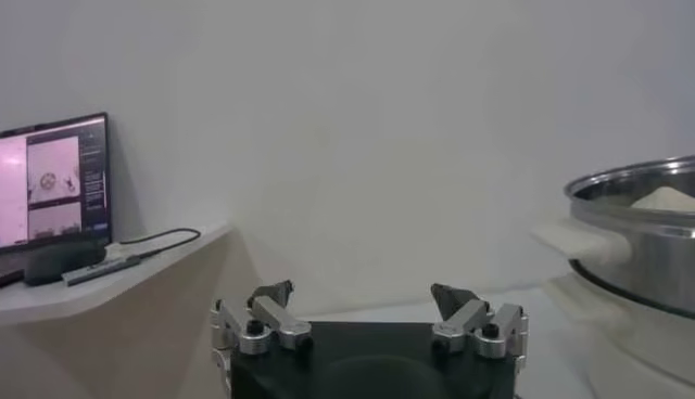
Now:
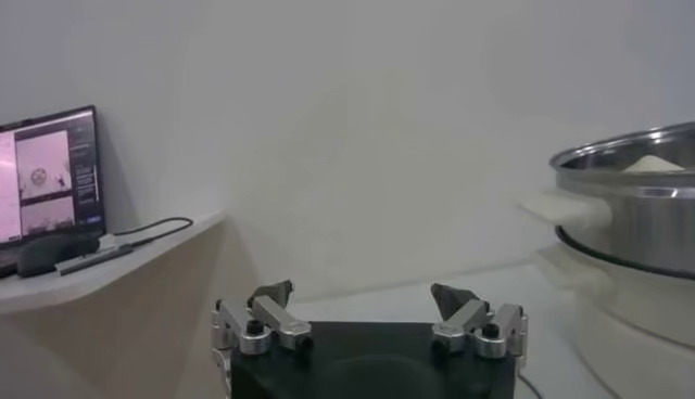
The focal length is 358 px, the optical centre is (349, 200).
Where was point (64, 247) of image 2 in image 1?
[71, 256]
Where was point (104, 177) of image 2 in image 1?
[113, 183]
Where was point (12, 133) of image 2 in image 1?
[24, 137]
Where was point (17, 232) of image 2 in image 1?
[24, 236]
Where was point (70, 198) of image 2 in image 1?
[78, 204]
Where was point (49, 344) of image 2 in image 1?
[49, 348]
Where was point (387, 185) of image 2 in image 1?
[395, 203]
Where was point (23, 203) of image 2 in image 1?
[31, 207]
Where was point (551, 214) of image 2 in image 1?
[568, 247]
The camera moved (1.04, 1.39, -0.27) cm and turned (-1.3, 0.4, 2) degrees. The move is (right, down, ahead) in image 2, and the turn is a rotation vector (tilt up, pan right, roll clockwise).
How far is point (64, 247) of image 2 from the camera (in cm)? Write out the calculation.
Match in image 1: (71, 256)
Lens distortion: small
Corrected for the turn = (71, 256) rotated by (1.3, -0.4, -2) degrees = (70, 258)
Disparity in y = 258 − 247 = 11 px
Pixels from centre = 258 − 200 = 58 px
Depth = (focal length × move down − pixels from centre × move ahead) / disparity = (358 × 1.39 − 58 × (-0.27)) / 11 = (497.62 − (-15.66)) / 11 = 513.28 / 11 = 46.7 cm
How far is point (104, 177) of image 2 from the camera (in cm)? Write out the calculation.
Match in image 1: (113, 183)
Lens distortion: small
Corrected for the turn = (113, 183) rotated by (1.3, -0.4, -2) degrees = (109, 183)
Disparity in y = 183 − 177 = 6 px, too small to triangulate
Depth by eye ≈ 71.0 cm
